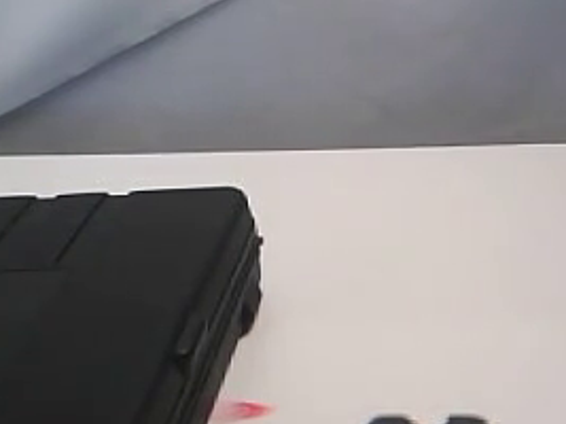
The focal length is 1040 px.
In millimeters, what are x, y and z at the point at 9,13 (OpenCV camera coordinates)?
(-252, -184, 1032)

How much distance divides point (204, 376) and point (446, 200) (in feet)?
0.763

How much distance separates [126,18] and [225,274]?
0.588 m

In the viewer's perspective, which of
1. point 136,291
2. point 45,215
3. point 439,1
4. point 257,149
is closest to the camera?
point 136,291

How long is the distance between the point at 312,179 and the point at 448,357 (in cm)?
22.7

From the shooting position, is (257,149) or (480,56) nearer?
(480,56)

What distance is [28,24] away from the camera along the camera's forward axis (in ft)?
3.397

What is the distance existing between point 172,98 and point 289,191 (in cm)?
42.0

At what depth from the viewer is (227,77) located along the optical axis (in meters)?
1.031

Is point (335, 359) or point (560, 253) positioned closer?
point (335, 359)

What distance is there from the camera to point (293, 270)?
0.569 meters

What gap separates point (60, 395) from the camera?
389 mm

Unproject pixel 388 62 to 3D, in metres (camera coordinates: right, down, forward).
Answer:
(0.101, -0.142, 0.995)

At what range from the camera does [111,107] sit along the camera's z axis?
1.068 metres

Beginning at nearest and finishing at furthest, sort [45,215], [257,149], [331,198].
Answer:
[45,215]
[331,198]
[257,149]

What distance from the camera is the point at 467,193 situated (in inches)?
24.43

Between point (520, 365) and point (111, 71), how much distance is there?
2.230ft

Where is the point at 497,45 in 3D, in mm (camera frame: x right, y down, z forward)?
(199, -156, 966)

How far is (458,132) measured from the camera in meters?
1.014

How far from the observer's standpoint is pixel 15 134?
110.1 cm

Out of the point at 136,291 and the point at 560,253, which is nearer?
the point at 136,291

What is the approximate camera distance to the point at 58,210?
1.768 ft

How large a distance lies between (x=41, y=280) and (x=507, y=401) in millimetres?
209
